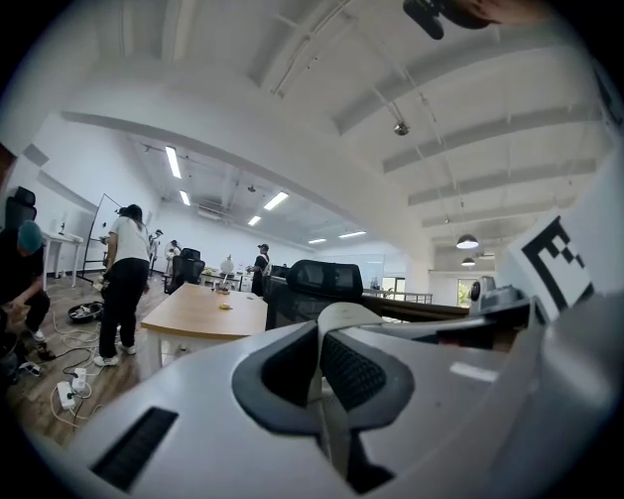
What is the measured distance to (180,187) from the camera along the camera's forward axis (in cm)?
414.8

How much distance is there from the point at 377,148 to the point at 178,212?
21.920ft

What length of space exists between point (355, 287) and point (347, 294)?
0.047 m

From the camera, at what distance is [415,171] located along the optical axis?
2.914m

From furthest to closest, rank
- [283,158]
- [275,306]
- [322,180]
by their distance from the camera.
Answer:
[322,180]
[283,158]
[275,306]

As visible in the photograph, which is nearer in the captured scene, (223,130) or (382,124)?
(223,130)

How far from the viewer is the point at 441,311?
16.27 inches

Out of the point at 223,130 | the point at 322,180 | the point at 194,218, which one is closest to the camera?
the point at 223,130

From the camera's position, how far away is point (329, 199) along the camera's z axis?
211.4 cm

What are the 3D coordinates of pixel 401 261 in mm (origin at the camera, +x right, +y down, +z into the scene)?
(3232, 433, 4963)

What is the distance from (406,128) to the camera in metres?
1.347

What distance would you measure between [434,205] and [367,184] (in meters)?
2.696

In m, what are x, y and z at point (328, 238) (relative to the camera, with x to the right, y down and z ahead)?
(0.677, -0.439, 5.974)

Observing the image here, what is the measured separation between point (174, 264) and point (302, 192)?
2225mm

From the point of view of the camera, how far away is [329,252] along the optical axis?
6.051 m

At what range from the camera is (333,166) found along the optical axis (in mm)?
2211

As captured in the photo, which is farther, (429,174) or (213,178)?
(213,178)

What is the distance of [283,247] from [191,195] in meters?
4.243

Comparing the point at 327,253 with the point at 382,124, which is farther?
the point at 327,253

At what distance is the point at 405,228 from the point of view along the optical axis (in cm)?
378.0

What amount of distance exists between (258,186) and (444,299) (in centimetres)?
851.0

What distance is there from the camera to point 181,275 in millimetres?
1897

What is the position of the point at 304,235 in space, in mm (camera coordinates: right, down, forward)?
(-342, -601, 6436)
